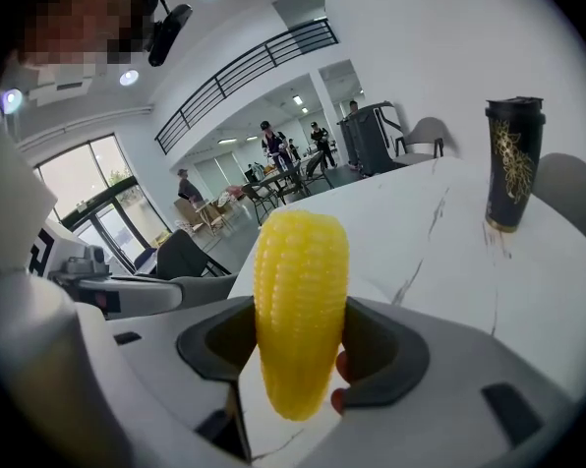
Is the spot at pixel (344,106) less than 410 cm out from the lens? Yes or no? no
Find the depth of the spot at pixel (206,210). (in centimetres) 327.2 cm, roughly.
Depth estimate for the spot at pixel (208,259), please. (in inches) 50.6 in, roughly.
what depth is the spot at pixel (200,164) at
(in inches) Somewhere near 181.3 in.
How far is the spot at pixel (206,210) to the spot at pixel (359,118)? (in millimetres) Around 3528 mm.
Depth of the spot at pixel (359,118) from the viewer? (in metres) I'd estimate 1.507 m.
